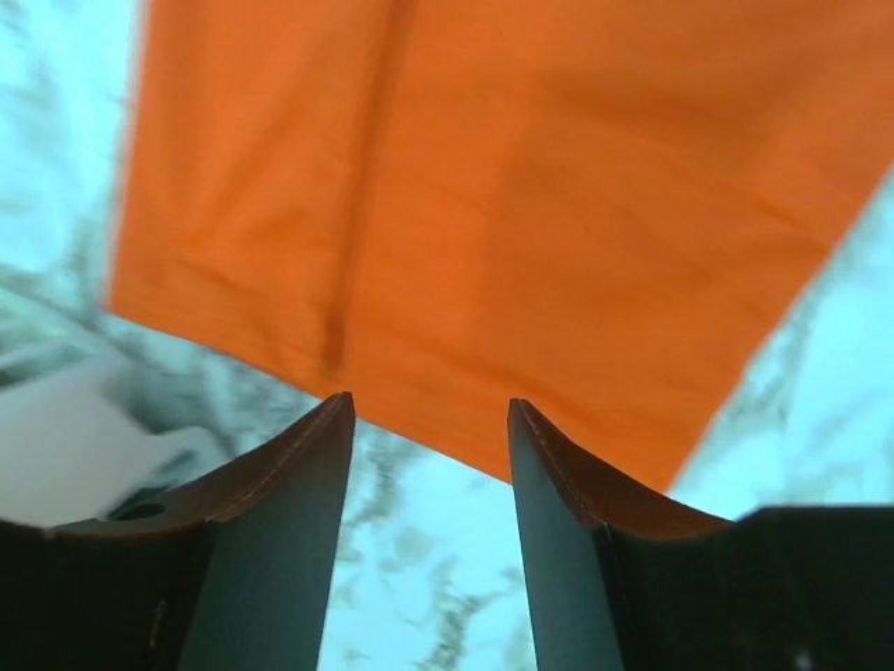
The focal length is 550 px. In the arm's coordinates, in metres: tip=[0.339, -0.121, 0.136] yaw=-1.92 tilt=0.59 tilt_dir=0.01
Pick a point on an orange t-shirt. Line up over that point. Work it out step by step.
Orange t-shirt: at (436, 208)
Going straight down, the gripper lands at: (494, 304)
Offset right in the image: about -0.027 m
Offset up in the image: about 0.043 m
Image right, in the arm's axes = (cos(yaw), sin(yaw)) = (cos(-1.92), sin(-1.92)) = (-0.342, -0.940)
Image up, in the arm's axes = (-sin(yaw), cos(yaw)) = (0.940, -0.342)
Move = offset right * image right + offset up * image up = -0.027 * (-0.342, -0.940) + 0.043 * (0.940, -0.342) = (0.050, 0.011) m
New position = tip + move = (0.339, -0.121) + (0.050, 0.011) = (0.389, -0.110) m
Length of the move = sqrt(0.050^2 + 0.011^2) = 0.051 m
Lined up already (within 0.02 m)? 0.051 >= 0.02, so no
